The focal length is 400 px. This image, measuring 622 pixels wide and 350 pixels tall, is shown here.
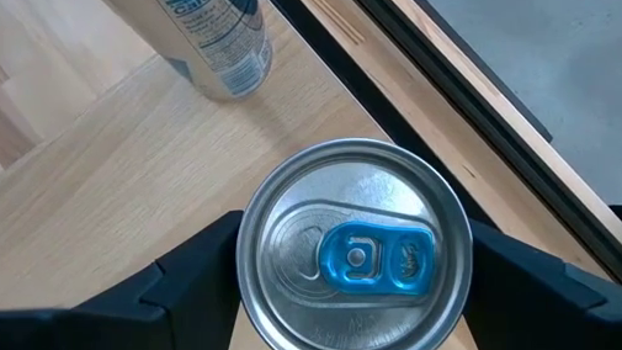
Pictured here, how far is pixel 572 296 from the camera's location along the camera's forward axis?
0.205ft

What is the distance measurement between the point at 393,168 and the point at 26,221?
0.229 metres

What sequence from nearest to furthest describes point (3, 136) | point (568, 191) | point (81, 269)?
point (81, 269)
point (568, 191)
point (3, 136)

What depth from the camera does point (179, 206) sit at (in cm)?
22.9

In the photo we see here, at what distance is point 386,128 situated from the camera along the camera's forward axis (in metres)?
0.232

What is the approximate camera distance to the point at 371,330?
0.088 meters

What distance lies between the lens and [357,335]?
0.289 ft

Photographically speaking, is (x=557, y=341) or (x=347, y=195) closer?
(x=557, y=341)

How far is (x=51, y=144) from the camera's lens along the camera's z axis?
23.1cm

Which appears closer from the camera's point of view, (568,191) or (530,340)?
(530,340)

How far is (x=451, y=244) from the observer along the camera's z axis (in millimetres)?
89

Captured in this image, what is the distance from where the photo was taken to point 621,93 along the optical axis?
47.83 inches

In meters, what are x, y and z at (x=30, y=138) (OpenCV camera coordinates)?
(-0.271, -0.035, 0.384)

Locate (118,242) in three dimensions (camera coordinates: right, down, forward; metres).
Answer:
(-0.109, 0.038, 0.228)

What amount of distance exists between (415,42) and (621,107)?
3.986ft

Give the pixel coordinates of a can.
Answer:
[354,260]

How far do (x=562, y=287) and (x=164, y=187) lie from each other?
8.14 inches

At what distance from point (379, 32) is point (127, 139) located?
0.850 feet
